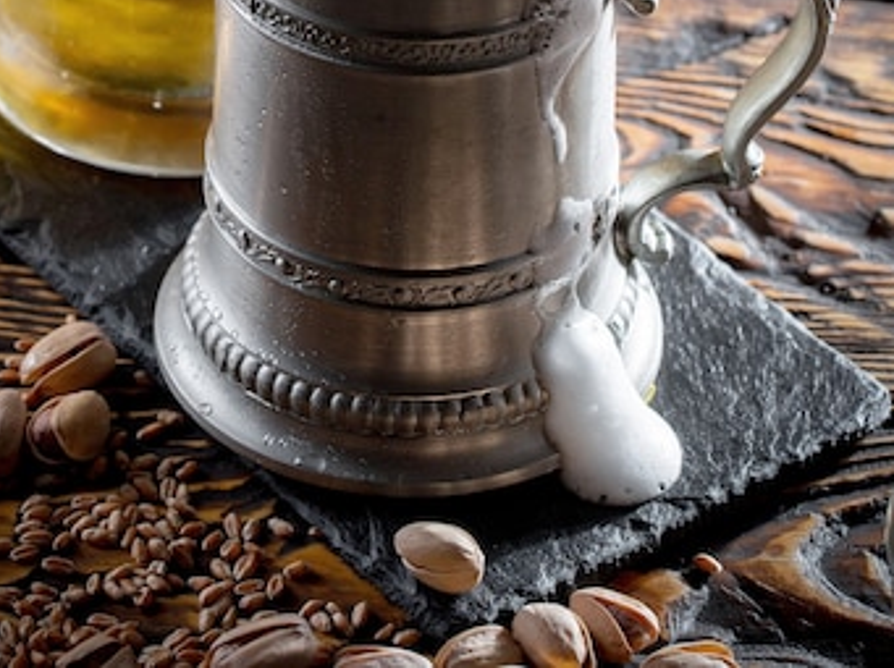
Distance of the metal beer stein seen at (509, 58) relative to the scattered nut seen at (271, 645)?
Options: 21 centimeters | 44 centimeters | 30 centimeters | 14 centimeters
14 centimeters
Need depth of the scattered nut seen at (271, 645) from the camera.
Options: 93 centimeters | 43 centimeters
93 centimeters
Estimate the camera's range to the metal beer stein seen at (509, 58).
Options: 390 centimeters | 191 centimeters | 93 centimeters
93 centimeters
How far is the point at (305, 247) to the point at (892, 255)?
Options: 18 centimeters | 10 centimeters
18 centimeters
From where the camera sits, does the point at (347, 32) lie nearer than the point at (635, 53)?
Options: No | Yes
Yes
is the point at (892, 255) further away than 68 centimeters from cam
Options: Yes | No
Yes
